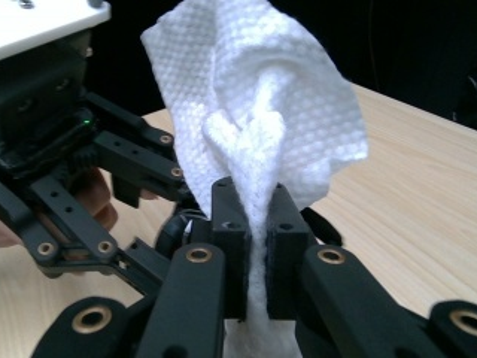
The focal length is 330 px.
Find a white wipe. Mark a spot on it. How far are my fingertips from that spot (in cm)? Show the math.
Where the fingertips would meet: at (238, 197), depth ~ 11.2 cm
White wipe: at (260, 97), depth ~ 9.9 cm
Ahead = object depth - fingertip depth = 9.9 - 11.2 = -1.3 cm
Right of the fingertips ~ 0.6 cm
Down from the fingertips ~ -3.1 cm
Straight-line distance = sqrt(ahead**2 + right**2 + down**2) = sqrt((-1.3)**2 + 0.6**2 + (-3.1)**2) = 3.4 cm
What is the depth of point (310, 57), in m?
0.10
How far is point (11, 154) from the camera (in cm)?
14.3
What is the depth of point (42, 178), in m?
0.15
